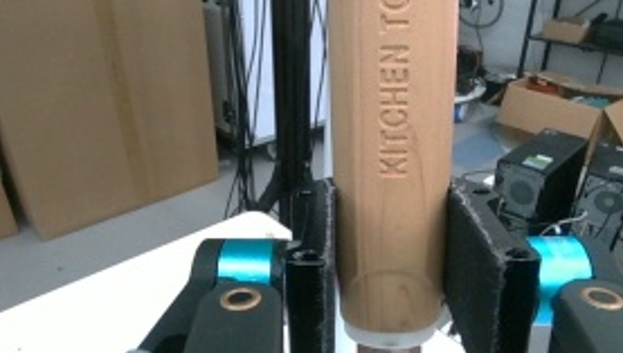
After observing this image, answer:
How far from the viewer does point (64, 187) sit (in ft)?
5.748

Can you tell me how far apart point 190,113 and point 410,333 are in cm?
197.9

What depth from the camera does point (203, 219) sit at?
1.902 m

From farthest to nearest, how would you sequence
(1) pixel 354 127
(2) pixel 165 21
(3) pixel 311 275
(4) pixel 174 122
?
(4) pixel 174 122 → (2) pixel 165 21 → (1) pixel 354 127 → (3) pixel 311 275

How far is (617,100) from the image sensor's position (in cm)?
236.2

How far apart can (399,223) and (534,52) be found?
133.79 inches

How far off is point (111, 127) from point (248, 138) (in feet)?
1.612

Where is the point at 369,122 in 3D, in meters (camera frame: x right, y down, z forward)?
(0.011, -0.010, 0.094)

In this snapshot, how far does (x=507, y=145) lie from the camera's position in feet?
8.581

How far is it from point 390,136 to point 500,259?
33 mm

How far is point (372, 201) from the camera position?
0.096 metres

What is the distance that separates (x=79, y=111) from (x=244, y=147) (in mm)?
581

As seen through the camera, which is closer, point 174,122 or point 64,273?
point 64,273

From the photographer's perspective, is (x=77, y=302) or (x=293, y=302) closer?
(x=293, y=302)

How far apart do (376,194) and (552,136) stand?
1873mm

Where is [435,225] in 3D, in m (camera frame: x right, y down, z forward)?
(0.026, 0.010, 0.099)

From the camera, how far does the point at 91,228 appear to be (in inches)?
72.57

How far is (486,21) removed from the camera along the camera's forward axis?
3.276 metres

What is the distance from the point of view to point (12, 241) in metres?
1.762

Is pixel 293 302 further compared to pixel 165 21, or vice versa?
pixel 165 21

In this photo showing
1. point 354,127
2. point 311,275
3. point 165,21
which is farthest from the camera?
point 165,21

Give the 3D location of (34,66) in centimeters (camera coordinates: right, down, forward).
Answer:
(-85.6, -34.1, 158.2)

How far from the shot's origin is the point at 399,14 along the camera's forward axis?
89 millimetres
